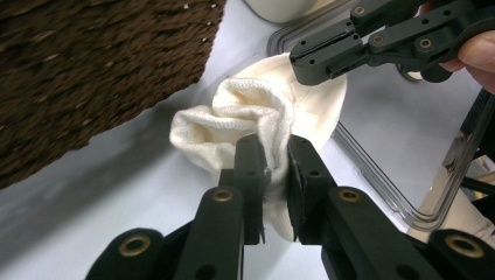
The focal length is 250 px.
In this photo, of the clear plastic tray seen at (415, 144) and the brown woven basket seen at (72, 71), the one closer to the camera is the brown woven basket.
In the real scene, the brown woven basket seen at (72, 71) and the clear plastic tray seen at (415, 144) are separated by 10.1 in, point to point.
